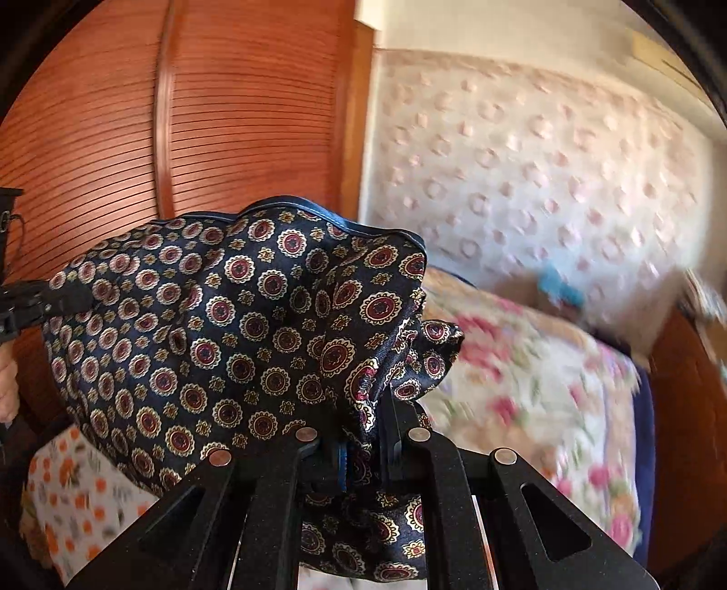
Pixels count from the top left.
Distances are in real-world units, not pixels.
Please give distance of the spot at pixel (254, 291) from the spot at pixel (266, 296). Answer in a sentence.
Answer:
As the crow flies, the spot at pixel (254, 291) to the spot at pixel (266, 296) is 0.01 m.
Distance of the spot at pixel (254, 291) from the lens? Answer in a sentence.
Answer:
Looking through the camera, the spot at pixel (254, 291) is about 0.18 m away.
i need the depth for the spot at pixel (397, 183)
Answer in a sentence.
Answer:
The camera sees the spot at pixel (397, 183) at a depth of 1.89 m.
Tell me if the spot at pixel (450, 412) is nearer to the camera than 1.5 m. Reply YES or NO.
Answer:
YES
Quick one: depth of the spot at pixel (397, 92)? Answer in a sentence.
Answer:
The image puts the spot at pixel (397, 92) at a depth of 1.53 m.
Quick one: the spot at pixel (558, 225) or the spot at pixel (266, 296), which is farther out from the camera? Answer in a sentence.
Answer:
Between the spot at pixel (266, 296) and the spot at pixel (558, 225), the one lying at greater depth is the spot at pixel (558, 225).
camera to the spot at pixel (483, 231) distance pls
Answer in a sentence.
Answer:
The estimated depth of the spot at pixel (483, 231) from the camera is 1.67 m.
